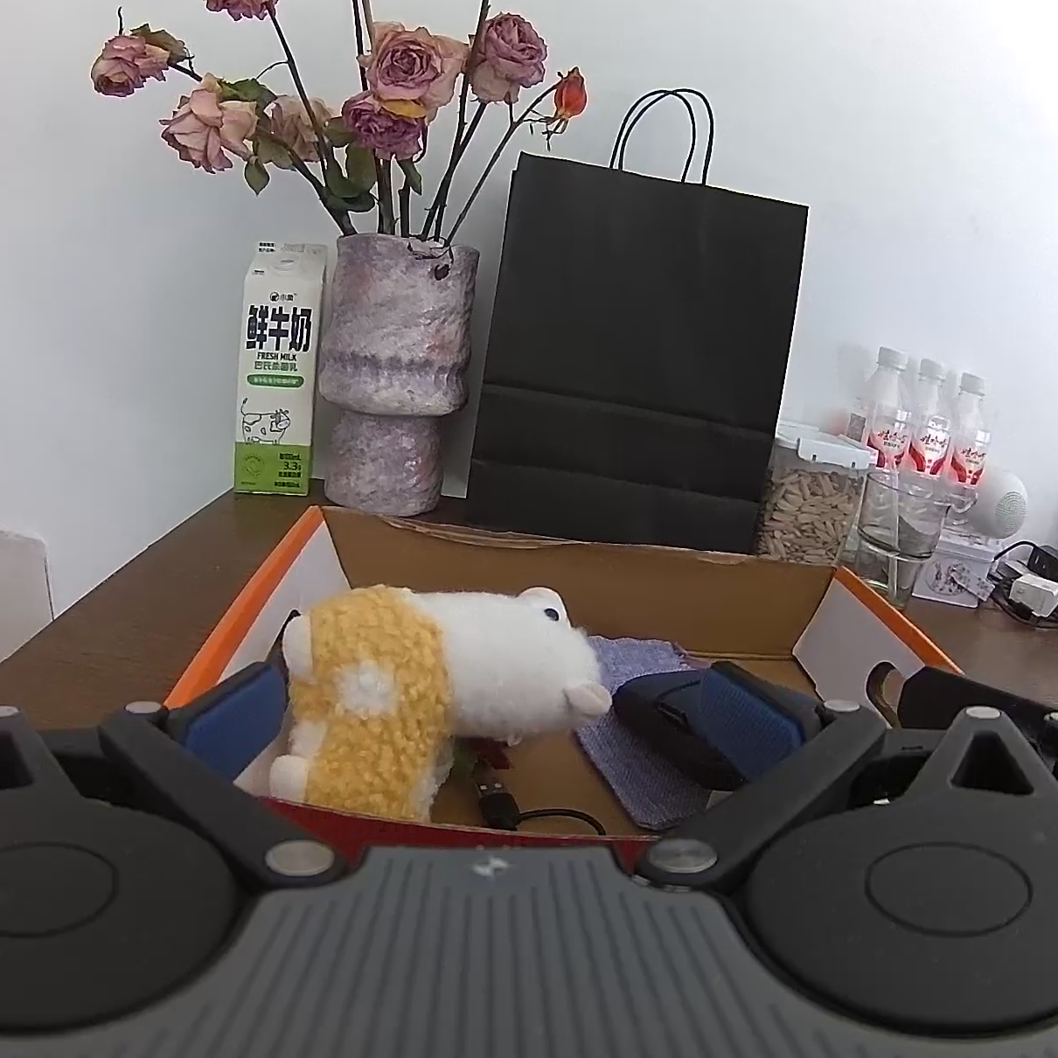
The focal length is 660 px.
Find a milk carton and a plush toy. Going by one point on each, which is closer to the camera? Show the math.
Milk carton: pixel (272, 393), depth ≈ 56.0 cm
Plush toy: pixel (393, 672), depth ≈ 21.1 cm
Depths: 21.1 < 56.0
Closer to the camera: plush toy
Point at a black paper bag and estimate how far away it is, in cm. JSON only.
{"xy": [646, 298], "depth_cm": 51.0}
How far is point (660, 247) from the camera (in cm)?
50.0
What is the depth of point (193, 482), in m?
0.692
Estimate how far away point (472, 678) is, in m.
0.224
